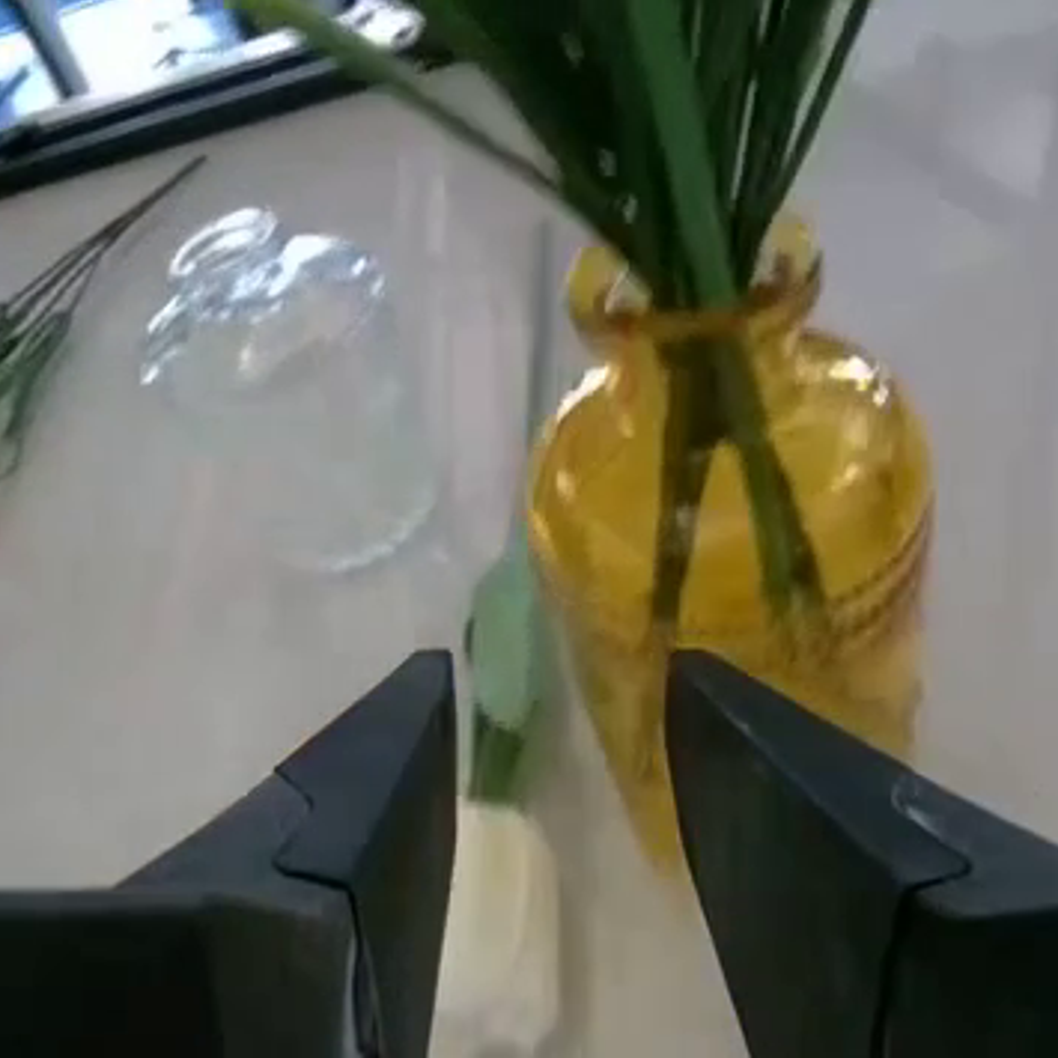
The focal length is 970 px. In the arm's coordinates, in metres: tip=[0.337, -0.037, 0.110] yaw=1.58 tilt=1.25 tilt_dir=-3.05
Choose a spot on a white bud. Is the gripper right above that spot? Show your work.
White bud: pixel (508, 898)
Spot straight below the gripper: below the picture
Gap right in the picture ≈ -0.030 m
Gap up in the picture ≈ 0.038 m
Picture right, in the arm's axes = (cos(yaw), sin(yaw)) = (cos(1.58), sin(1.58)) = (-0.009, 1.000)
Picture up, in the arm's axes = (-sin(yaw), cos(yaw)) = (-1.000, -0.009)
Move = gap right × picture right + gap up × picture up = -0.030 × (-0.009, 1.000) + 0.038 × (-1.000, -0.009) = (-0.038, -0.030) m
New position = tip + move = (0.337, -0.037) + (-0.038, -0.030) = (0.299, -0.067) m
Length of the move = √((-0.038)² + (-0.030)²) = 0.048 m
Lined up (within 0.02 m)? 0.048 ≥ 0.02, so no
